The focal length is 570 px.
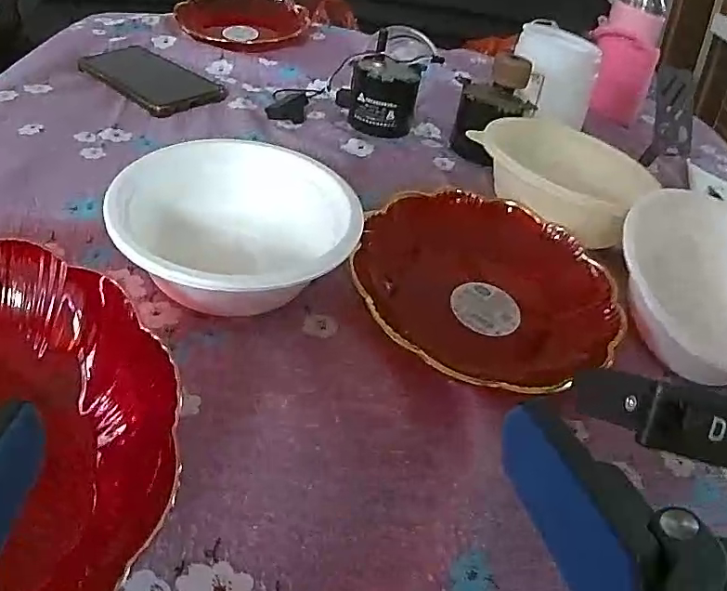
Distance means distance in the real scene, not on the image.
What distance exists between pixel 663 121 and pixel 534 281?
0.801 ft

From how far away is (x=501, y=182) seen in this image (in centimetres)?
39.4

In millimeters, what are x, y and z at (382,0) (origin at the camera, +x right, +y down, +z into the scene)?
(73, -784, 1393)

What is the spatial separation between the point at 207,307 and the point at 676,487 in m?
0.262

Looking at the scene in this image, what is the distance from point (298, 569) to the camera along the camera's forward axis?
0.198 metres

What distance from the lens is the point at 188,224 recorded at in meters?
0.322

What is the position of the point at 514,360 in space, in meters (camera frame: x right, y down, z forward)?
(0.084, 0.036, 0.307)

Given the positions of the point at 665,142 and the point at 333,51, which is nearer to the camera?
the point at 665,142

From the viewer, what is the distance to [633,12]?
547mm

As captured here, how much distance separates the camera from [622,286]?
377 mm

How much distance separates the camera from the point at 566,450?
0.318 ft

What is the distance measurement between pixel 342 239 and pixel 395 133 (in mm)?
236

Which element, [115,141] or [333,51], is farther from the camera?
[333,51]

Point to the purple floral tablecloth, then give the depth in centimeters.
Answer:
[333,505], 22.3 centimeters

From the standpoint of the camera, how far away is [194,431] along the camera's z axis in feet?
0.768

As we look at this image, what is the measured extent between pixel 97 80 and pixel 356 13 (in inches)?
43.30

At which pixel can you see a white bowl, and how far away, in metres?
(233,221), 0.333 metres

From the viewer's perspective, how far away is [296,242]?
1.051 feet

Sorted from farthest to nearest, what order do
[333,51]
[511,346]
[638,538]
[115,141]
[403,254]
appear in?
[333,51]
[115,141]
[403,254]
[511,346]
[638,538]
